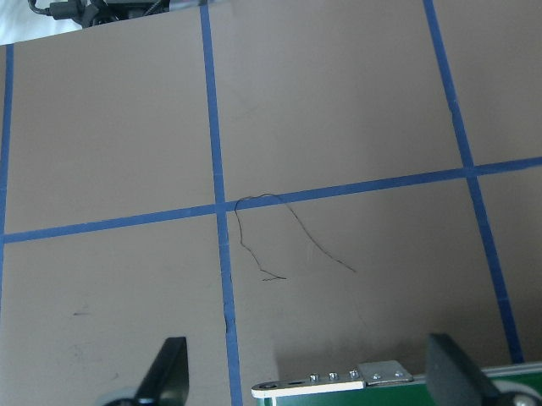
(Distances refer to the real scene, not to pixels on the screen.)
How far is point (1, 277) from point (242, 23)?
371 mm

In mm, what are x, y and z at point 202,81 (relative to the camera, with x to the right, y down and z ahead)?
(-78, -131, 424)

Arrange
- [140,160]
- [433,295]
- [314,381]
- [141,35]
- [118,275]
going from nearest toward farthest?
[314,381] < [433,295] < [118,275] < [140,160] < [141,35]

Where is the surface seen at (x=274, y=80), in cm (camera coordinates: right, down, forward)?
(0.0, -12.9, 41.4)

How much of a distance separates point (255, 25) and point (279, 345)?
1.099 feet

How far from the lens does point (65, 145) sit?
1.402 ft

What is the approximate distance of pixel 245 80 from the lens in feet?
1.373

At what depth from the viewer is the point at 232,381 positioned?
1.156 feet

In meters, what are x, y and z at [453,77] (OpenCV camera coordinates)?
(0.179, -0.125, 0.391)

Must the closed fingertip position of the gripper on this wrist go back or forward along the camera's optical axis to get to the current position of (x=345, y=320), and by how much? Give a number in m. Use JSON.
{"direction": "forward", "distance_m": 0.192}

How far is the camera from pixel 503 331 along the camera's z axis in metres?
0.335

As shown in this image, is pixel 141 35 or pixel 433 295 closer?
pixel 433 295

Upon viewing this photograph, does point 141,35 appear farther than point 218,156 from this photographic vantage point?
Yes

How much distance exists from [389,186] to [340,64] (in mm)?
140

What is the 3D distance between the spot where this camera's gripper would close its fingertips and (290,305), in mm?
204

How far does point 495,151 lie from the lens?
14.55 inches

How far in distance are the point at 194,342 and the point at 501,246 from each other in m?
0.293

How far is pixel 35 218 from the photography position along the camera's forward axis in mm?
412

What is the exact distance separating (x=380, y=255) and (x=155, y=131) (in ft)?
0.865

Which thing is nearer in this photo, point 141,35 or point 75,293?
point 75,293

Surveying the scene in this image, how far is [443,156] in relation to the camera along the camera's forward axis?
0.375m

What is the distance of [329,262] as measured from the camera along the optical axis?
366mm

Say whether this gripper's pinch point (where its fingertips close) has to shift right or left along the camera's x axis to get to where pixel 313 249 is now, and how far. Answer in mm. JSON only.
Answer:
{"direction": "right", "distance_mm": 25}

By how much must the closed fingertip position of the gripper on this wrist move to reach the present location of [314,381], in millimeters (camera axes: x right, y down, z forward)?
(17, 72, 124)

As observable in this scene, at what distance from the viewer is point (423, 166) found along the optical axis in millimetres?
375

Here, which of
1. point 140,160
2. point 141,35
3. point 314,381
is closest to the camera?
point 314,381

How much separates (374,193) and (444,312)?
122 millimetres
